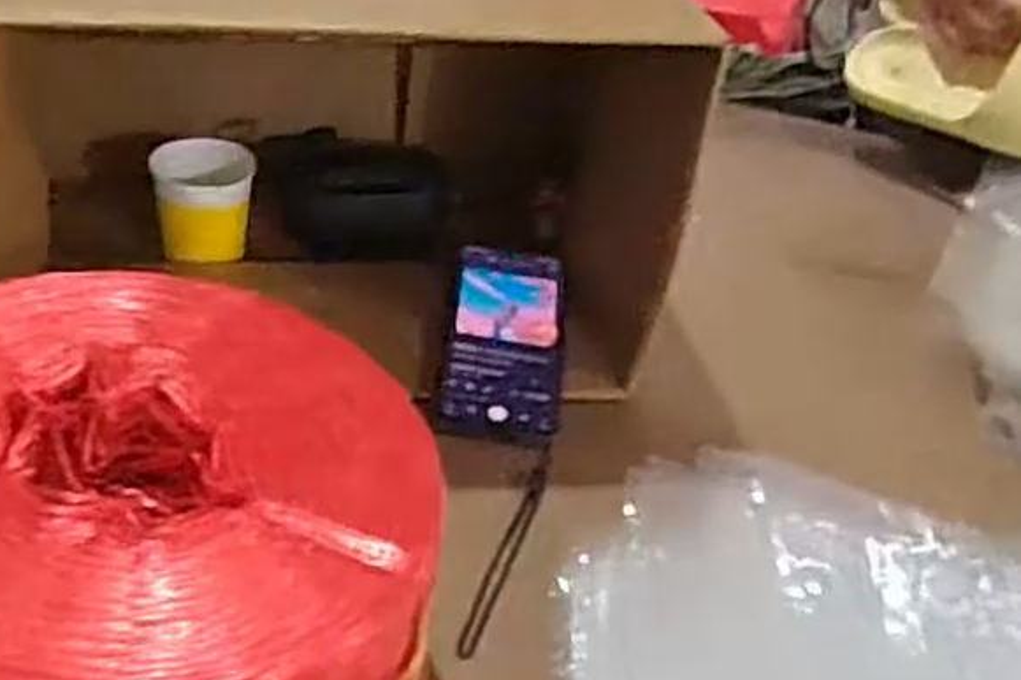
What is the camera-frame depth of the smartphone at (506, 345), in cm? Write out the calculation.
Opposite edges: (497, 249), (498, 439)
True size across the view ≈ 12.2 cm
Apparent size = √((498 - 497)² + (439 - 249)²) = 190 px
Focal length ≈ 1220 px
Distance = focal length × true size / apparent size = 1220 × 12.2 / 190 = 78.3 cm
